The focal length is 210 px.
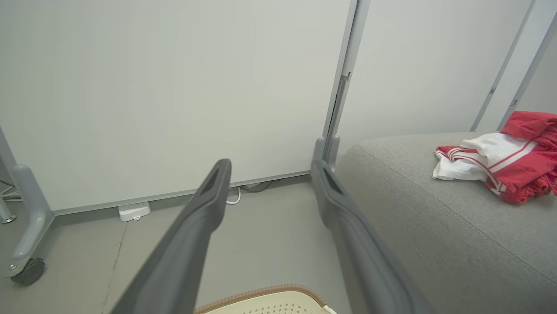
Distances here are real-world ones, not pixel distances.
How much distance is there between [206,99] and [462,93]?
134.8cm

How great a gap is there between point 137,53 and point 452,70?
1.32 metres

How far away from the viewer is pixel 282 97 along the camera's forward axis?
29.26 inches

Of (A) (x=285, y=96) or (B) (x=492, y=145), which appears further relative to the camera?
(A) (x=285, y=96)

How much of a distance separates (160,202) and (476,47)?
162.5 cm

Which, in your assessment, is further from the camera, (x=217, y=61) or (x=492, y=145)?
(x=217, y=61)

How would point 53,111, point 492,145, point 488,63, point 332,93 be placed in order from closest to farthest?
1. point 492,145
2. point 53,111
3. point 332,93
4. point 488,63

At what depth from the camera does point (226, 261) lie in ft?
2.03

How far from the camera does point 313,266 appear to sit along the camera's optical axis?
0.63 meters

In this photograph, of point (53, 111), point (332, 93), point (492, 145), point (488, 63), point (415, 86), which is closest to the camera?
point (492, 145)

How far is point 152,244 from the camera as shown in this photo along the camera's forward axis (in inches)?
25.33

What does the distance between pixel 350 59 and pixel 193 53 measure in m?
0.54

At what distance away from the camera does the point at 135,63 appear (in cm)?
53.4

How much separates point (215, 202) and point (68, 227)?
2.970ft

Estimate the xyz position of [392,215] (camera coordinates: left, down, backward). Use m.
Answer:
(-0.259, 0.146, -0.477)

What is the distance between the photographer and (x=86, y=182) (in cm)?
61.5

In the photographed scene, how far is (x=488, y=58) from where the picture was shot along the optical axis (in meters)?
1.09

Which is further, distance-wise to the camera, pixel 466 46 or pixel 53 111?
pixel 466 46

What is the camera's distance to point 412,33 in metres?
0.82

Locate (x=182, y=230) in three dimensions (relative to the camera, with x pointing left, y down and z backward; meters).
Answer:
(0.030, 0.025, -0.067)

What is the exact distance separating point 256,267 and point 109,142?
21.94 inches

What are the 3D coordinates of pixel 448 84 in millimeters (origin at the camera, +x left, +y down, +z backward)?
(-872, -340, -1059)

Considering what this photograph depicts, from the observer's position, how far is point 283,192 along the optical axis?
0.93 meters
